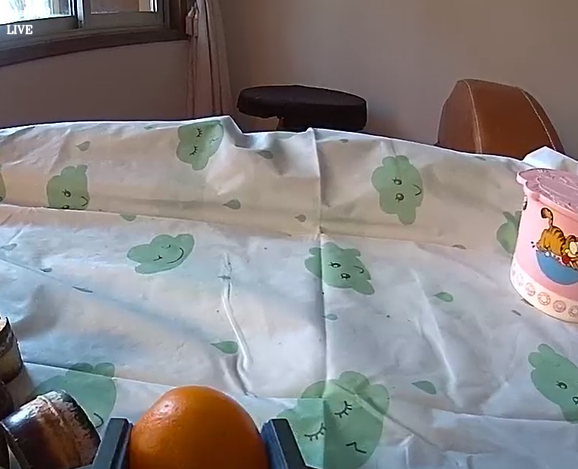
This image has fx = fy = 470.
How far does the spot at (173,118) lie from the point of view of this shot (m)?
2.25 meters
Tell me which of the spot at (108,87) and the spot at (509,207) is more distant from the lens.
the spot at (108,87)
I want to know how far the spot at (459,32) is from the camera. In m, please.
2.08 meters
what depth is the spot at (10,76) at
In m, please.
1.29 meters
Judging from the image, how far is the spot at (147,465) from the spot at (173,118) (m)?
2.32 meters
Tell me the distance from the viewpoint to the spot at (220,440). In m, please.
0.10 meters
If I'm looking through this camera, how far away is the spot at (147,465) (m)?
0.09 meters
